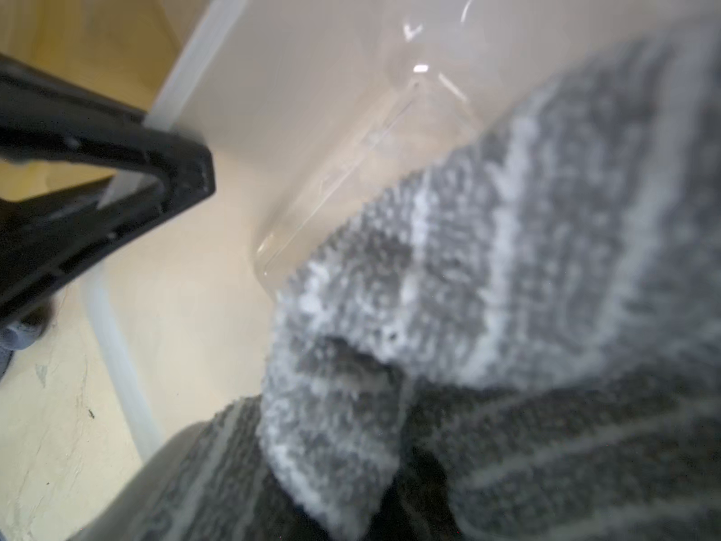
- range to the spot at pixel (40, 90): 71 mm.
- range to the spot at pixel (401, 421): 66 mm.
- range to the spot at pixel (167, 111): 86 mm.
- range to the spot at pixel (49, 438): 228 mm.
